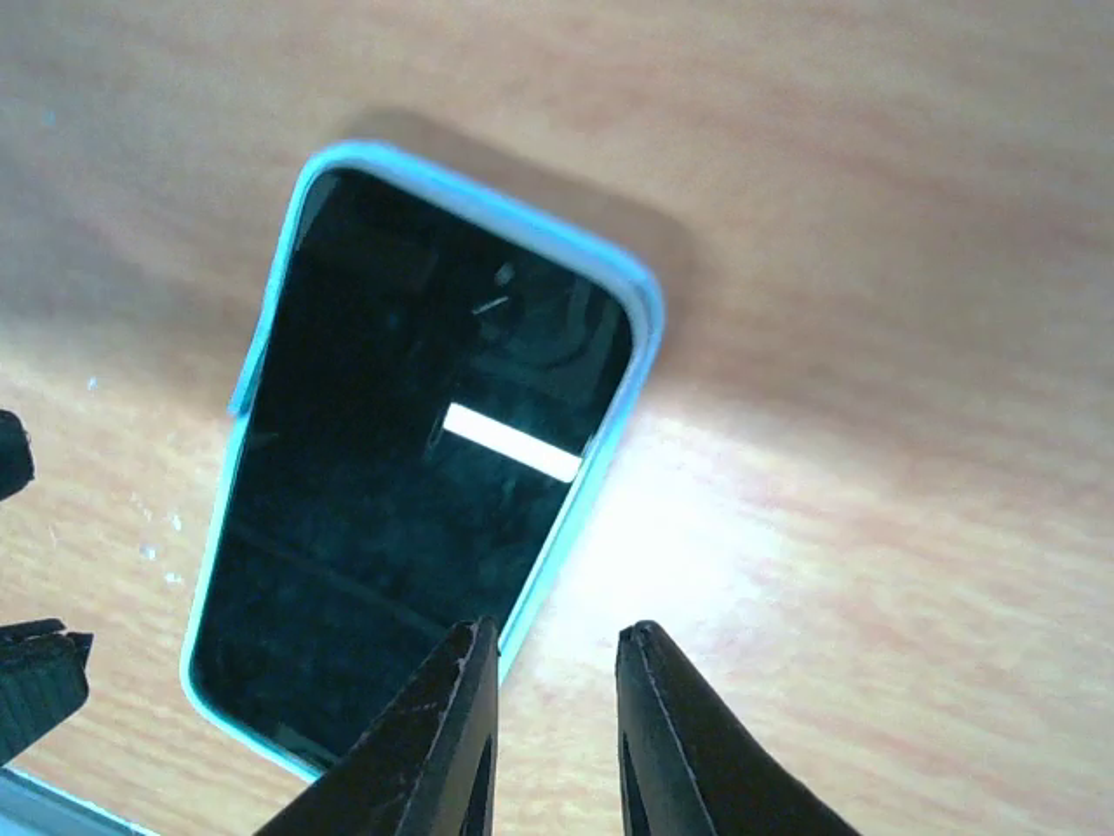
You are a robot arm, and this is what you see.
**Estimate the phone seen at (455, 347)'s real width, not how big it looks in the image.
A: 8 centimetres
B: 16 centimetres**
A

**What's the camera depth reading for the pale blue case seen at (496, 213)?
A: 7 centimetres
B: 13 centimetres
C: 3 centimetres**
B

